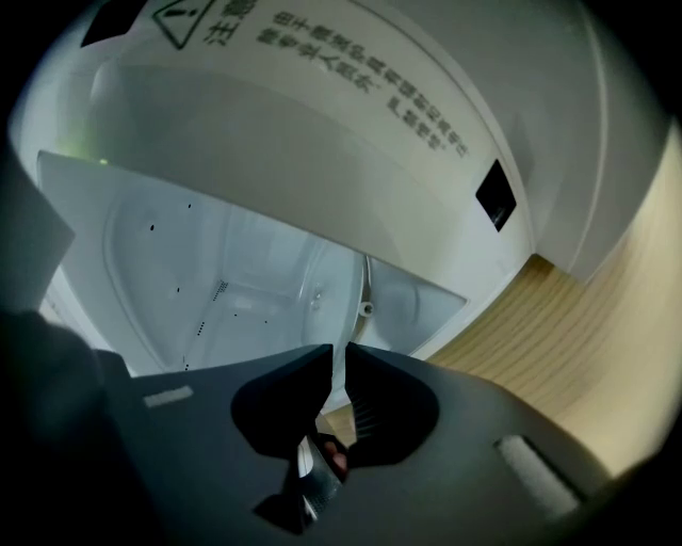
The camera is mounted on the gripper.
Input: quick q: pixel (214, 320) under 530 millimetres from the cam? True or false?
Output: True.
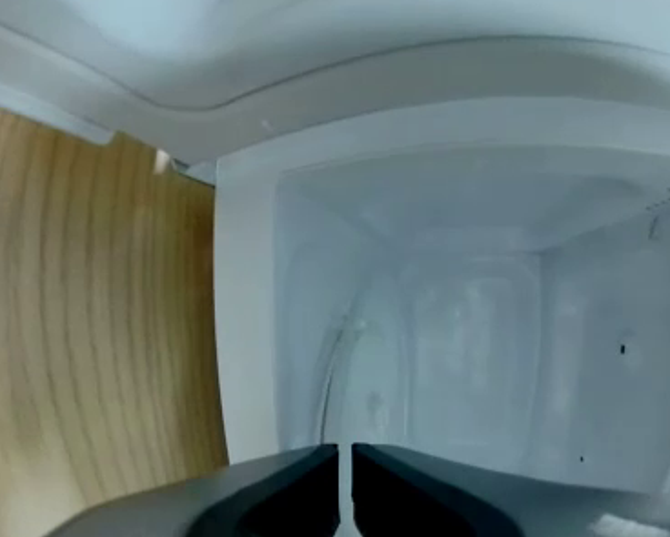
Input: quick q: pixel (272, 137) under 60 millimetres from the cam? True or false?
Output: False.
